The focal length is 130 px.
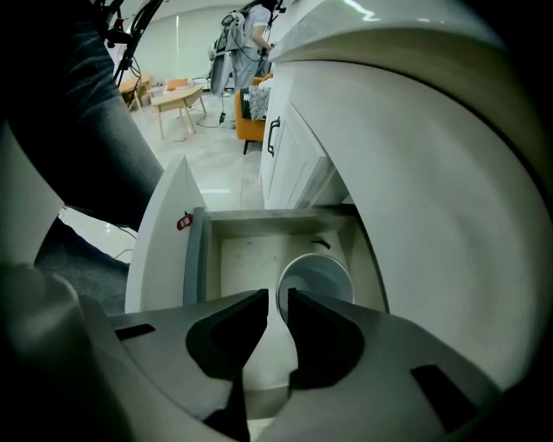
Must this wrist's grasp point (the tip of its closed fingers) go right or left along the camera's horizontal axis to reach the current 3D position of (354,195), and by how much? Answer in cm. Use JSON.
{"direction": "right", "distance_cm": 6.7}

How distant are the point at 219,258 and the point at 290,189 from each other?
7.00 inches

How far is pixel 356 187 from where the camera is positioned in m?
0.088

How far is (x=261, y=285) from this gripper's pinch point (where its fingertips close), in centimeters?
8.5

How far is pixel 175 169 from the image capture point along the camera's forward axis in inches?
3.64

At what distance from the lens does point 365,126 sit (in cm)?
6.9

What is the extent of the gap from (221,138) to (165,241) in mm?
1471

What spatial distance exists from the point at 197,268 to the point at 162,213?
0.059 meters

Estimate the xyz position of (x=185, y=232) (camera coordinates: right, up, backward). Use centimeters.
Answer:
(-8.9, -0.8, -11.0)

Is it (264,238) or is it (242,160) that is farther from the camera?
(242,160)

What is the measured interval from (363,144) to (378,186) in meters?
0.034

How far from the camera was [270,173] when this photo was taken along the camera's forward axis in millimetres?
489

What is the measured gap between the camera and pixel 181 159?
10.0cm

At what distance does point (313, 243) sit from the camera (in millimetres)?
221

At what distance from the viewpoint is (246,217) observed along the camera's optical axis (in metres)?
0.159

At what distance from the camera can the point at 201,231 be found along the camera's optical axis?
0.403 ft

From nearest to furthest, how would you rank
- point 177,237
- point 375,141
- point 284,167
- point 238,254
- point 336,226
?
point 375,141 → point 177,237 → point 238,254 → point 336,226 → point 284,167

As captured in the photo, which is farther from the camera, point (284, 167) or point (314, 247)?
point (284, 167)

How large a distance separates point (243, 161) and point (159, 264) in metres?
1.125

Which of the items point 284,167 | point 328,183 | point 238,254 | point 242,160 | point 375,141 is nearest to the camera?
point 375,141

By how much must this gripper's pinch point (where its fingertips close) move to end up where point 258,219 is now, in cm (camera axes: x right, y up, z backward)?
(-1.7, 5.9, -5.7)

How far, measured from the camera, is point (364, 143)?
0.074 m

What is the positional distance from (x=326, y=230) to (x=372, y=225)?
0.492 ft

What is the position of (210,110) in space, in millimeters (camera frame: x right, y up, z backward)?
(-1004, 1715, -1440)

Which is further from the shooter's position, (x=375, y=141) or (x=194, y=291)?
(x=194, y=291)

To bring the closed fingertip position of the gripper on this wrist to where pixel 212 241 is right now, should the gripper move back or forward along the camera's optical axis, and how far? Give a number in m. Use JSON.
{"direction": "forward", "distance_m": 0.050}

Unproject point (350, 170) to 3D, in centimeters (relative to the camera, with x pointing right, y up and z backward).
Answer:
(6.0, 4.4, -9.3)
